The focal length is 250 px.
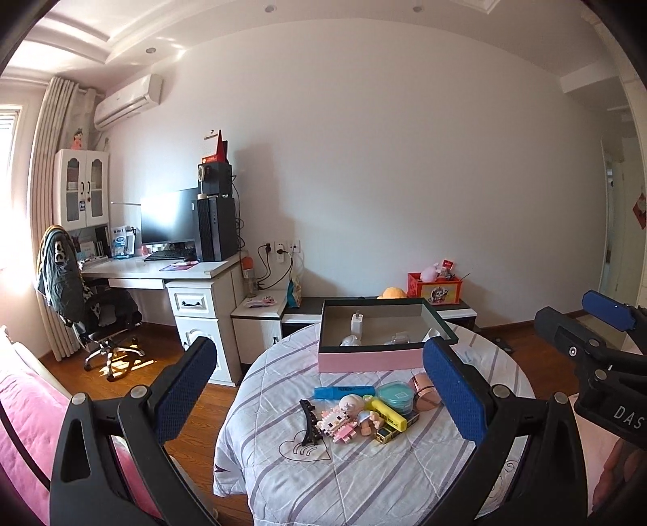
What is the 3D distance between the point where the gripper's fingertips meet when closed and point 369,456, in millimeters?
254

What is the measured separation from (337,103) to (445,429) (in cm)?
177.1

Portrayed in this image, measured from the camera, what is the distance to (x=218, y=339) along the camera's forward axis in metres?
1.236

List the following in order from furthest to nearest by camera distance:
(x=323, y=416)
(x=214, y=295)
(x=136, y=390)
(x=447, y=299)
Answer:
(x=447, y=299)
(x=214, y=295)
(x=323, y=416)
(x=136, y=390)

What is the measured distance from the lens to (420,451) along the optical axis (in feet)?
0.800

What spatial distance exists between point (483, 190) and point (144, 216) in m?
2.518

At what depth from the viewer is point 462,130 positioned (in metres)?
1.390

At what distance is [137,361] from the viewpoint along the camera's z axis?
4.721 ft

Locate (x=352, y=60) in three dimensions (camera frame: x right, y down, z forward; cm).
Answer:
(24.7, -149.0, 133.1)

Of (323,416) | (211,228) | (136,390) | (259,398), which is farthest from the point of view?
(211,228)

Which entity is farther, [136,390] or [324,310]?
[324,310]

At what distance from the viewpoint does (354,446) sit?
0.894 ft

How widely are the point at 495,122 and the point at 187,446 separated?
113.81 inches

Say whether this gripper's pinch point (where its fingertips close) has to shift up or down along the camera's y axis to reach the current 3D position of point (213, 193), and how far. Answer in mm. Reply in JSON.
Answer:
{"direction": "up", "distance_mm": 460}

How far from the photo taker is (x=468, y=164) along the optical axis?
1443 mm

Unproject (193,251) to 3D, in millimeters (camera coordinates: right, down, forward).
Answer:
(-842, -98, 1532)

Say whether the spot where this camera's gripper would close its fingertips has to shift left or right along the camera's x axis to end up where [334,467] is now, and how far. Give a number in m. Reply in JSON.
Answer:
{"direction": "right", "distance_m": 0.021}

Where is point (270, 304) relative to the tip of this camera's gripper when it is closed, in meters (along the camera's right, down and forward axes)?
(-0.282, 0.191, 1.318)

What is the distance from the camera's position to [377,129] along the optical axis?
57.06 inches

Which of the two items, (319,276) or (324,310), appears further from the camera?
(319,276)

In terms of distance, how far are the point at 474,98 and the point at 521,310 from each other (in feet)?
5.983

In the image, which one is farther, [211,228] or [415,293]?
[415,293]

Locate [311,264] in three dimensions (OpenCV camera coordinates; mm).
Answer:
(-42, -10, 1669)

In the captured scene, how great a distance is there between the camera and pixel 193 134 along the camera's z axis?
1.519 m

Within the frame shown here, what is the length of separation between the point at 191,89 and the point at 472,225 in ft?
7.906

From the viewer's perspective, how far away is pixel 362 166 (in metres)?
1.513

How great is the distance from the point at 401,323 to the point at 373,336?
0.362ft
